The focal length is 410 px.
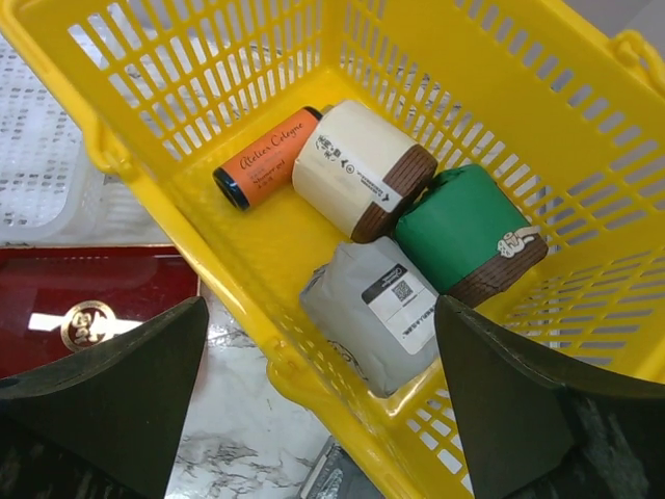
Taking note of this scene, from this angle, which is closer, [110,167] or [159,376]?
[159,376]

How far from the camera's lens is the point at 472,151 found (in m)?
0.445

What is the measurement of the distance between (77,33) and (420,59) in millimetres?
307

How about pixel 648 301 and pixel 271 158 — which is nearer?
pixel 648 301

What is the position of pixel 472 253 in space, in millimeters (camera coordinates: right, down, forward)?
(125, 1, 371)

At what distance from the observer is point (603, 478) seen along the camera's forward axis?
0.198ft

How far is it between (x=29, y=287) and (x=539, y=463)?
520mm

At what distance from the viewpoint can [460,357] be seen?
11.9 centimetres

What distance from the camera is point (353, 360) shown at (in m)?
0.363

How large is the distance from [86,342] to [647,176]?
21.25 inches

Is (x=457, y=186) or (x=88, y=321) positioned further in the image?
(x=88, y=321)

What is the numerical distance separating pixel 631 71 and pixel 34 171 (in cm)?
58.9

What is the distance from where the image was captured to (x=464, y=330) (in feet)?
0.375

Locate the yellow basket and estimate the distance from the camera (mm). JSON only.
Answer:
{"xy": [261, 261], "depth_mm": 458}

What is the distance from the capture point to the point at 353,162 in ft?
1.247

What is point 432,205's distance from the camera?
1.262 feet

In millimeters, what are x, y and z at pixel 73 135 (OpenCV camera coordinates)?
(-317, -140, 488)

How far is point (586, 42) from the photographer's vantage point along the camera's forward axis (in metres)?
0.286
